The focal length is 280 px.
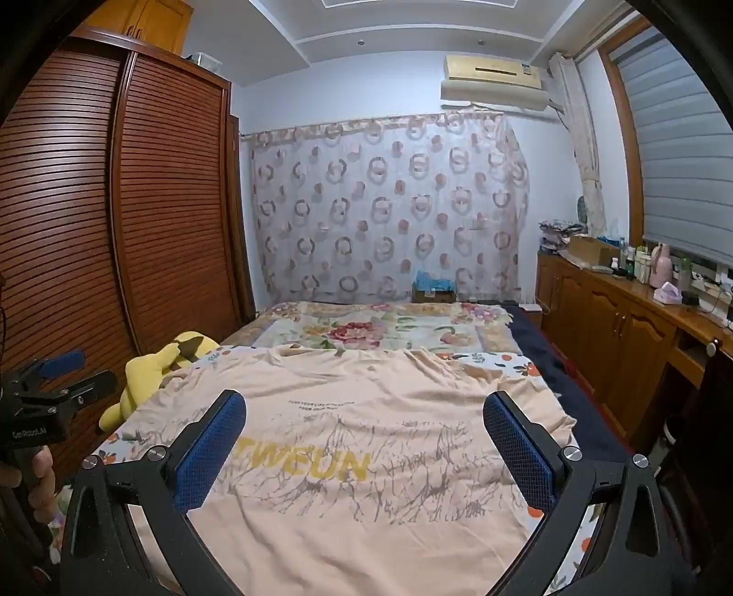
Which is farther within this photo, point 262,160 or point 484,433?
point 262,160

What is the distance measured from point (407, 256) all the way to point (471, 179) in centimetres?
80.6

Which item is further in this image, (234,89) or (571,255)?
(234,89)

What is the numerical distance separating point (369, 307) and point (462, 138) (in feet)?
4.917

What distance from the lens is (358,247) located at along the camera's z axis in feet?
7.189

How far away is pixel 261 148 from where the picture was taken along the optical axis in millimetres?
2017

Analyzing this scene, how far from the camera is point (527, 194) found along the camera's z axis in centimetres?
180.7

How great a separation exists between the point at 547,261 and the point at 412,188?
1.180 meters

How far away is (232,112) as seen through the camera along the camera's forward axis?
6.057 feet

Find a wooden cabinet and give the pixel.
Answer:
(614, 321)

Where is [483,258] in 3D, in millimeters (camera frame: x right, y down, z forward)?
(920, -418, 2032)

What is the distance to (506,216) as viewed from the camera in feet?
6.195

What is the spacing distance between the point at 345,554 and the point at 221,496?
5.93 inches

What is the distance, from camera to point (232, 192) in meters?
1.300

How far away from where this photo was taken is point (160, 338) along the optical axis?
0.888 metres

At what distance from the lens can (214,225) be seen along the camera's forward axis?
121.9 centimetres

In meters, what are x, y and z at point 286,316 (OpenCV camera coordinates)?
(-0.420, 0.023, 1.472)

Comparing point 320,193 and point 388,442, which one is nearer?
point 388,442
